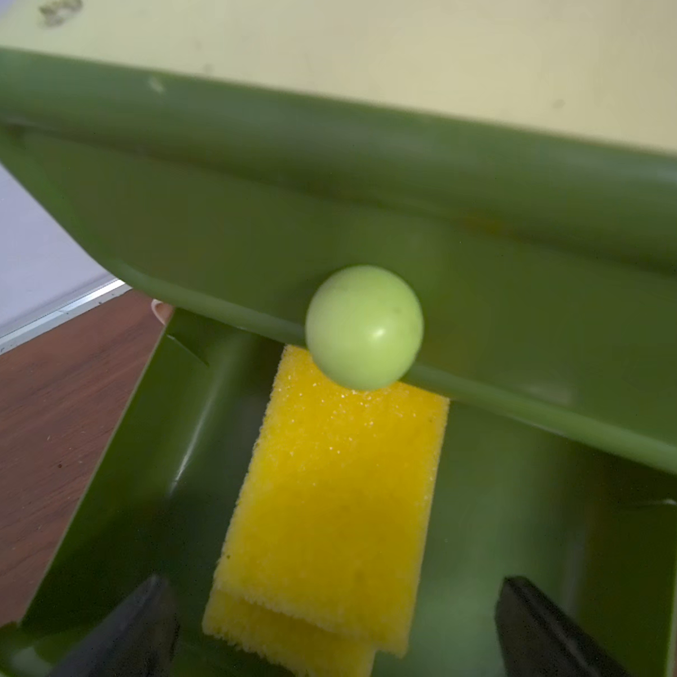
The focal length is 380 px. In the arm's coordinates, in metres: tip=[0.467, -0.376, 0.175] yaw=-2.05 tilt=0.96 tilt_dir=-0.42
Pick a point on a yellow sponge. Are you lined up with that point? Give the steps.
Yellow sponge: at (326, 534)
Where the gripper would land if lowered vertically: (341, 582)
Gap right in the picture ≈ -0.005 m
Gap up in the picture ≈ 0.013 m
Picture right, in the arm's axes = (cos(yaw), sin(yaw)) = (cos(-2.05), sin(-2.05)) = (-0.461, -0.887)
Picture up, in the arm's axes = (-sin(yaw), cos(yaw)) = (0.887, -0.461)
Move = gap right * picture right + gap up * picture up = -0.005 * (-0.461, -0.887) + 0.013 * (0.887, -0.461) = (0.014, -0.002) m
Goal = tip + move = (0.467, -0.376) + (0.014, -0.002) = (0.481, -0.378) m
Length of the move = sqrt(0.014^2 + (-0.002)^2) = 0.014 m
Lined up (within 0.02 m)? 0.014 < 0.02, so yes
